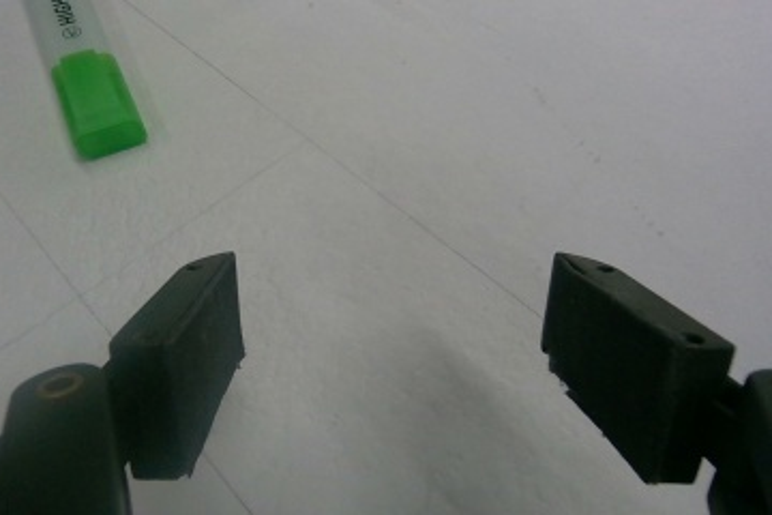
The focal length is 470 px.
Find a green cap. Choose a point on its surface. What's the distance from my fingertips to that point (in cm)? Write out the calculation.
Where the fingertips would meet: pixel (387, 293), depth: about 11.2 cm
Green cap: pixel (97, 101), depth: about 16.0 cm
Forward = object depth - fingertip depth = 16.0 - 11.2 = 4.8 cm
Right of the fingertips: about -9.6 cm
Down from the fingertips: about -6.3 cm
Straight-line distance = sqrt(forward^2 + right^2 + down^2) = sqrt(4.8^2 + (-9.6)^2 + (-6.3)^2) = 12.4 cm
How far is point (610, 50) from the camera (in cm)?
21.2
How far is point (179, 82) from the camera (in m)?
0.19
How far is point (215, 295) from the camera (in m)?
0.08
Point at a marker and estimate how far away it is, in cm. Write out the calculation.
Position in the image: (106, 129)
Edges: (54, 82), (114, 61)
Apparent size = sqrt((114 - 54)^2 + (82 - 61)^2) = 64 px
Actual size: about 2.2 cm
Distance = focal length * actual size / apparent size = 470 * 2.2 / 64 = 16.2 cm
